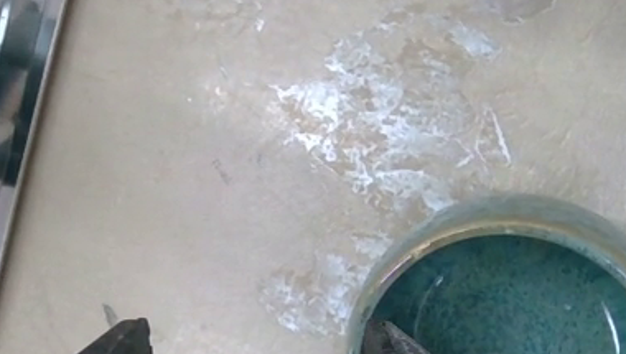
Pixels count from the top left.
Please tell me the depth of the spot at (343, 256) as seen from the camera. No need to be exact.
304 mm
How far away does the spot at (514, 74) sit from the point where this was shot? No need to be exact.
288 mm
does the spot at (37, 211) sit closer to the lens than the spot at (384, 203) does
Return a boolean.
False
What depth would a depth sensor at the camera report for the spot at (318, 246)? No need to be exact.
307 mm
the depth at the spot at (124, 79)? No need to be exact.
340 mm
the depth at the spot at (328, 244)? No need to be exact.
306 mm
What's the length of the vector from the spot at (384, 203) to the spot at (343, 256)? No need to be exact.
28 mm
